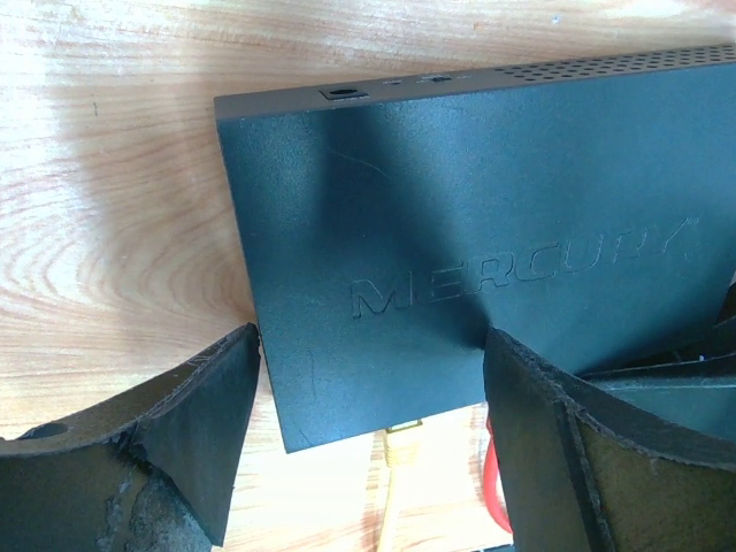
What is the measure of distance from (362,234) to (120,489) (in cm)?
7.2

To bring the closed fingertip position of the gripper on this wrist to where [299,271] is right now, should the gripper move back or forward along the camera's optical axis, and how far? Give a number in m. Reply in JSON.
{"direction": "back", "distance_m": 0.030}

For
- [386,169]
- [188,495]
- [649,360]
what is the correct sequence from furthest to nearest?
[649,360] → [386,169] → [188,495]

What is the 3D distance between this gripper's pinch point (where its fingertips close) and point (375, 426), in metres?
0.028

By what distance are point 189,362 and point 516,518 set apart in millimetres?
83

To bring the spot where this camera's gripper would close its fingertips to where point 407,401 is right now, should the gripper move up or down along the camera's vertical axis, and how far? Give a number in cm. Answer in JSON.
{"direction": "down", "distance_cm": 1.9}

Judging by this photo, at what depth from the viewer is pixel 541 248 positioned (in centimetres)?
13.6

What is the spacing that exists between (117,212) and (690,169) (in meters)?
0.154

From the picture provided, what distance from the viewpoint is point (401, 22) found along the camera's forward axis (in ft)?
0.402

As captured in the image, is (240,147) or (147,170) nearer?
(240,147)

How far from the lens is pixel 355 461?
0.650ft

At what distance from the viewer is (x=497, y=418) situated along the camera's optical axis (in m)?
0.129

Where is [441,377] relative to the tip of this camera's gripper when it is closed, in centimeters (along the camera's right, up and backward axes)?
(2.2, -1.2, 0.0)

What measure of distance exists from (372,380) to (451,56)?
0.297 feet

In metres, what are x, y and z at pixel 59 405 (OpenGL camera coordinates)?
(-0.093, -0.039, -0.148)

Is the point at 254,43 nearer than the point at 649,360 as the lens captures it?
Yes

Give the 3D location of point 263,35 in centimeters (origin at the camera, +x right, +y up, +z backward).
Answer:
(-2.4, 5.6, -11.6)

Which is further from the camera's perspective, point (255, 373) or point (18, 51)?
point (255, 373)

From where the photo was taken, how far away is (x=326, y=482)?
0.199 m

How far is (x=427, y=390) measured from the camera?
151 millimetres

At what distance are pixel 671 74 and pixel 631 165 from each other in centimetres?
2.3

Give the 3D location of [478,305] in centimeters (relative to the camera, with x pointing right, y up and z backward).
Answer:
(3.1, -0.8, -13.9)

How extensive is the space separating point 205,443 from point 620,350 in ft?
0.448

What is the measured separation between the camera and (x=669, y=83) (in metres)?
0.121

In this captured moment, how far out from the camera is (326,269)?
0.121 m

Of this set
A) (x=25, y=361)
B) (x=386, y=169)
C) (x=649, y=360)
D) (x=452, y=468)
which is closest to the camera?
(x=386, y=169)

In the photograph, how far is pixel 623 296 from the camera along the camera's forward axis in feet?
0.505
